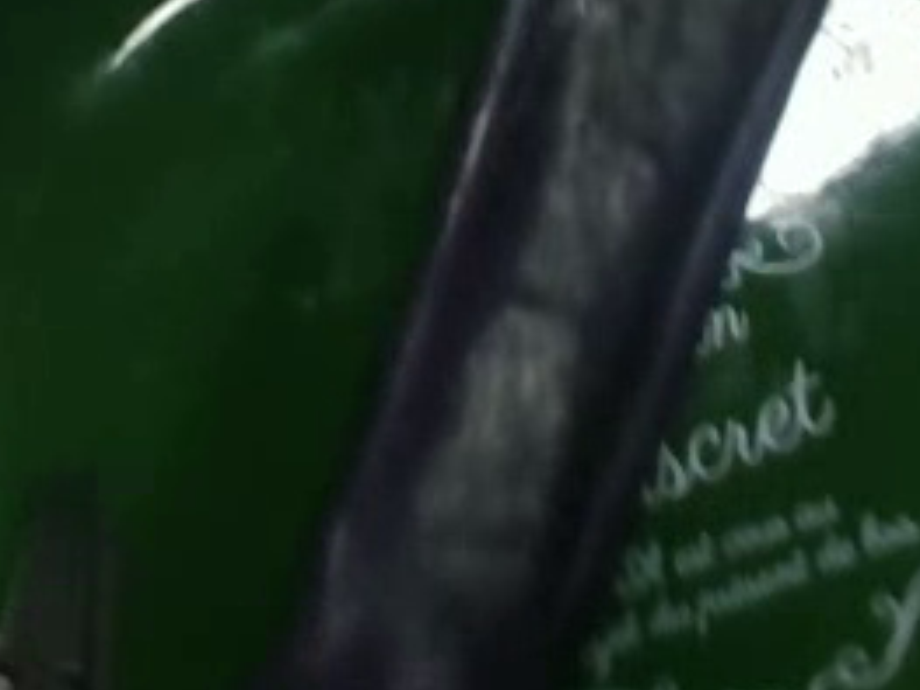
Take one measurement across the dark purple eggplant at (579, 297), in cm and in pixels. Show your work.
Actual size ≈ 3.0 cm
Endpoints: (434, 242), (689, 339)
Apparent size = √((689 − 434)² + (339 − 242)²) = 273 px
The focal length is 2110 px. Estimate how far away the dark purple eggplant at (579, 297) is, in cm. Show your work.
Depth = focal length × actual size ÷ apparent size = 2110 × 3.0 ÷ 273 = 23.2 cm
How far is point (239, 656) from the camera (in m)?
0.253
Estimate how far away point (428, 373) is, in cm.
23.3
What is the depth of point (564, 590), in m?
0.227
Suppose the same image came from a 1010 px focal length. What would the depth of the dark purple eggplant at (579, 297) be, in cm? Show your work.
Depth = focal length × actual size ÷ apparent size = 1010 × 3.0 ÷ 273 = 11.1 cm
